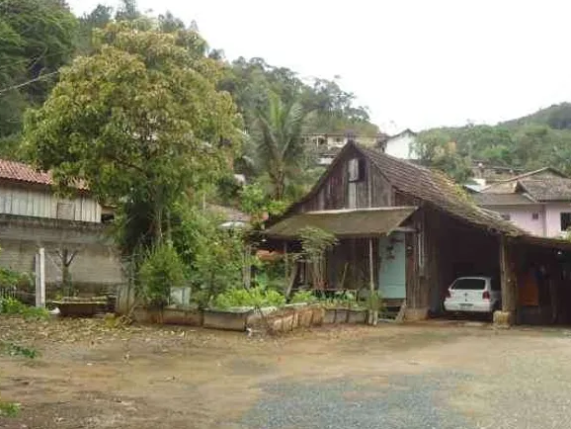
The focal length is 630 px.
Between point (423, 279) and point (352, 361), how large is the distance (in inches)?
387

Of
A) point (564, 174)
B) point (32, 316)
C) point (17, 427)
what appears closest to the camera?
point (32, 316)

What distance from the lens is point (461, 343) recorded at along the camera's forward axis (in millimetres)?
12881

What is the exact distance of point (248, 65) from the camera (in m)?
64.8

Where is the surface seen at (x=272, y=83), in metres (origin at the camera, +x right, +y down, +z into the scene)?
(-1.20, -12.19, 58.58)

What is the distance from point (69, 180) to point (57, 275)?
4.07 metres

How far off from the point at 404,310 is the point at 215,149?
7.61 metres

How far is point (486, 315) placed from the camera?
759 inches

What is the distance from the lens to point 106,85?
47.7 ft

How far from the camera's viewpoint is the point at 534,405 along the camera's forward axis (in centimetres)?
664

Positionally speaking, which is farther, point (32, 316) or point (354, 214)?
point (354, 214)

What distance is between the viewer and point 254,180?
35.6 meters

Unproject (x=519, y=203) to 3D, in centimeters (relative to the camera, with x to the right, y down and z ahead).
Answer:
(1478, -72, 3856)

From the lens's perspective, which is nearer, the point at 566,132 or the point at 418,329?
the point at 418,329

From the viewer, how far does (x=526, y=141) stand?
71943 millimetres

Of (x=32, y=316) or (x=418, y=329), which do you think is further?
(x=418, y=329)

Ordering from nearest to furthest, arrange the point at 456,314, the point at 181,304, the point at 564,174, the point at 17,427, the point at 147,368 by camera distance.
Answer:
the point at 17,427 → the point at 147,368 → the point at 181,304 → the point at 456,314 → the point at 564,174

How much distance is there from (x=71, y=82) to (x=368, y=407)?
11480 millimetres

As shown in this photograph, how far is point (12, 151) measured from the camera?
3036 centimetres

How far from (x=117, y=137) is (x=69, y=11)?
9.77 m

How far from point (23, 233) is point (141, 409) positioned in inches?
547

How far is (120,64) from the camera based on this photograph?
14596 millimetres

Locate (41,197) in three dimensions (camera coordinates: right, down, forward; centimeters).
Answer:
(-972, -69, 2598)
